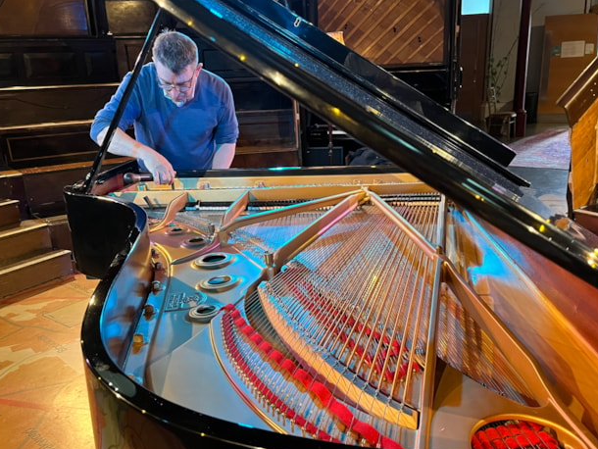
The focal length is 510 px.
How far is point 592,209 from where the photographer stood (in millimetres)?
4213

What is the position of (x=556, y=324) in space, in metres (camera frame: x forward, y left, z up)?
(1.42, -0.72, -0.28)

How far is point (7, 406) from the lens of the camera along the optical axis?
2527 millimetres

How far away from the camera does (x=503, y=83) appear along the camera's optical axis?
11534 mm

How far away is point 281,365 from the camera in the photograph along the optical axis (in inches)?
49.9

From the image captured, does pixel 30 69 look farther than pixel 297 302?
Yes

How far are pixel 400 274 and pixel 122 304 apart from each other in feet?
3.00

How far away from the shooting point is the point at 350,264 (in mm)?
1891

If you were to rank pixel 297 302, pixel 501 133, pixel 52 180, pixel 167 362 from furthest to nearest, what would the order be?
pixel 501 133 > pixel 52 180 > pixel 297 302 > pixel 167 362

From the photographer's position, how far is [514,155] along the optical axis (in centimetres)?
163

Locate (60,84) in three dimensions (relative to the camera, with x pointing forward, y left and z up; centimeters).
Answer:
(521, 242, 141)

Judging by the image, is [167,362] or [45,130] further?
[45,130]

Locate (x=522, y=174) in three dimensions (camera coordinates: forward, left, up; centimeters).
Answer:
(685, -302, 68)

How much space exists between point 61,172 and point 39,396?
8.91 feet

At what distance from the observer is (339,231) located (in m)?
2.23

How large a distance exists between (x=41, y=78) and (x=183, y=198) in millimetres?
3396

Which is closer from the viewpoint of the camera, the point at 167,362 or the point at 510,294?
the point at 167,362

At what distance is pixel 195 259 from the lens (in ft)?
6.45

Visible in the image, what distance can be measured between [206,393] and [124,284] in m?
0.46

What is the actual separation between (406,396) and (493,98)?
36.8 feet

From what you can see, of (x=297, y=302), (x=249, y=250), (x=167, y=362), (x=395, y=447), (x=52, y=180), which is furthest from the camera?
(x=52, y=180)

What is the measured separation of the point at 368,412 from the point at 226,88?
2.70 meters

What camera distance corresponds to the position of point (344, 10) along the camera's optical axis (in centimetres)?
613
